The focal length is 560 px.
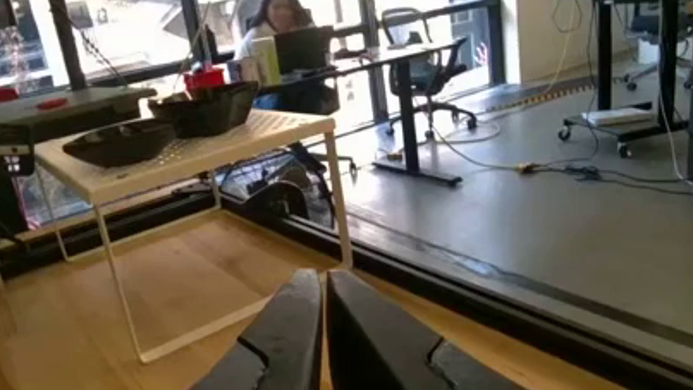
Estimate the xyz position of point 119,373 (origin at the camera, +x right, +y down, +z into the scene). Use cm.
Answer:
(-18.6, 14.6, 43.4)

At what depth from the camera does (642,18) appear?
3.884m

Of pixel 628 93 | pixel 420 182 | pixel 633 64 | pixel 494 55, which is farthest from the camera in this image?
pixel 494 55

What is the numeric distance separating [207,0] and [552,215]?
95.69 inches

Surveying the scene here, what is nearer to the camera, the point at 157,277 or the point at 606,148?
the point at 157,277

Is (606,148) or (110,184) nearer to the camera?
(110,184)

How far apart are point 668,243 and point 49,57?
3.097 metres

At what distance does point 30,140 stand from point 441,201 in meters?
2.652

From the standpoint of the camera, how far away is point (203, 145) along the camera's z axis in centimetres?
48.7

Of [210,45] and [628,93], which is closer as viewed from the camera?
[210,45]

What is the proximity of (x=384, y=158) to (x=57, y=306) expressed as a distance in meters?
3.253

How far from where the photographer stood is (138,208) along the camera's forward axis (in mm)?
786

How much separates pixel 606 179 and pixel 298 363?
3278 millimetres

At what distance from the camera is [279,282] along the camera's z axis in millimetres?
555

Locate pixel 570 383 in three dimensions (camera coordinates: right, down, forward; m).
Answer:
(0.140, 0.121, 0.374)

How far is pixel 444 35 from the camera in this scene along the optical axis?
15.694 feet

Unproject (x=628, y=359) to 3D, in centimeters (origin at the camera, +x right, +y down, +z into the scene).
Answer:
(17.5, 10.4, 37.3)

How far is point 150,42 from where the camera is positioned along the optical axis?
3384mm

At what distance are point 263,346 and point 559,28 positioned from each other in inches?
217.97

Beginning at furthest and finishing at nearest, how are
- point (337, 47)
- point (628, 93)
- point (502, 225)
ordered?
1. point (628, 93)
2. point (337, 47)
3. point (502, 225)

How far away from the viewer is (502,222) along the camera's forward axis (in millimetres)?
2719

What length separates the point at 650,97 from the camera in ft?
12.779

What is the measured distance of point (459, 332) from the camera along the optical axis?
441 mm
